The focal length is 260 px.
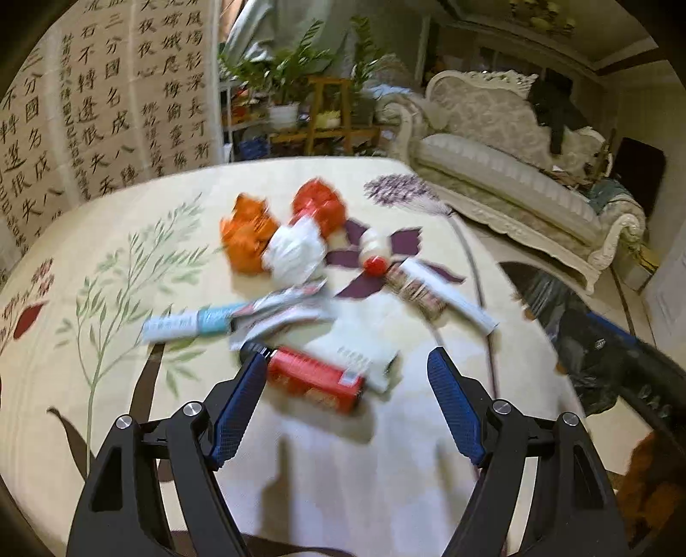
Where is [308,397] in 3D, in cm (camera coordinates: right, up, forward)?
(-2.0, -5.9, 13.2)

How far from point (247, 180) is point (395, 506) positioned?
39.4cm

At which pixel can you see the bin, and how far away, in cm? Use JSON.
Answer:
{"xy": [553, 300], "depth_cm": 35.2}

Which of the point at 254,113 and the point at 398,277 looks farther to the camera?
the point at 254,113

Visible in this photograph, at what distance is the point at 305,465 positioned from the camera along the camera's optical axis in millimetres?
111

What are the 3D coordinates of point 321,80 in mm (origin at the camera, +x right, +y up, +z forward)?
(-107, 909, 883)

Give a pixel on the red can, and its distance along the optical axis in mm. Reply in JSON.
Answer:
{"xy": [315, 379], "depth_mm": 126}

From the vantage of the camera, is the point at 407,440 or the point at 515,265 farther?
the point at 515,265

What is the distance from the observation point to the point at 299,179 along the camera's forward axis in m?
0.338

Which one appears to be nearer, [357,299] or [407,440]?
[407,440]

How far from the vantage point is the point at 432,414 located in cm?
13.4

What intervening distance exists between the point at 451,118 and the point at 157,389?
223.1cm

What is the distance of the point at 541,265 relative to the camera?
4.260ft

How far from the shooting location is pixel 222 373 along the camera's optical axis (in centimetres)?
14.2

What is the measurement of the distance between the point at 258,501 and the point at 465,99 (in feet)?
7.589

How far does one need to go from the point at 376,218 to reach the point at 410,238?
4.6cm

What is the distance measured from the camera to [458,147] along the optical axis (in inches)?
49.90

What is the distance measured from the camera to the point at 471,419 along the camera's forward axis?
6.9cm

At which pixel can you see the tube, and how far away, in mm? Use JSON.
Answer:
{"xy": [189, 322], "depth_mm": 154}

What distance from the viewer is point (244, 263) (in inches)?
7.37
